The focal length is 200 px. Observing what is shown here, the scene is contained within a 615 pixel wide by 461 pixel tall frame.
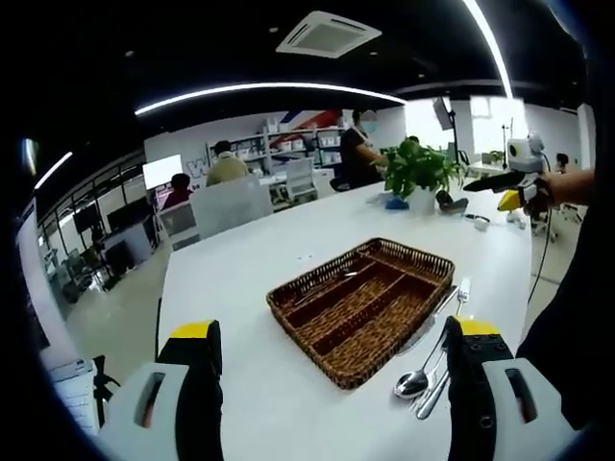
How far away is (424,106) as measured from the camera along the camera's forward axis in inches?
165.55

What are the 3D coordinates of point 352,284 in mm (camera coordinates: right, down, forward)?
(57, 106, 434)

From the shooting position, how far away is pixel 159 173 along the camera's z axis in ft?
6.427

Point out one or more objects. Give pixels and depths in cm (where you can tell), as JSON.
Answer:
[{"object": "potted plant", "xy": [420, 171], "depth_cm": 72.8}, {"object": "spoon", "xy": [415, 382], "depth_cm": 20.8}, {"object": "white table", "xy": [288, 250], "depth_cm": 68.6}, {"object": "wicker tray", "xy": [363, 305]}]

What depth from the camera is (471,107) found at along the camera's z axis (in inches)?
131.50

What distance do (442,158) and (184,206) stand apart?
194.4cm

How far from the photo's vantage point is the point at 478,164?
2.839 meters

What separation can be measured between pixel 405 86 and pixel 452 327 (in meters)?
5.723

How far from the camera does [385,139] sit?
218.48 inches

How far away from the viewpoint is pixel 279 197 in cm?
309.8

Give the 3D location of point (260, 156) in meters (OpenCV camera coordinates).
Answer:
(-1.588, -1.950, 4.472)

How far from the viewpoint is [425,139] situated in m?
4.540

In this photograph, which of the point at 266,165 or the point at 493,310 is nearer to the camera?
the point at 493,310

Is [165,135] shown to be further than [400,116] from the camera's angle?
No

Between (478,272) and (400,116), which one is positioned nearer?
(478,272)

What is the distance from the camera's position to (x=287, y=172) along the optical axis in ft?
9.163

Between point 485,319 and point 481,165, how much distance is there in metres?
3.789

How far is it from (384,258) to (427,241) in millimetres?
184
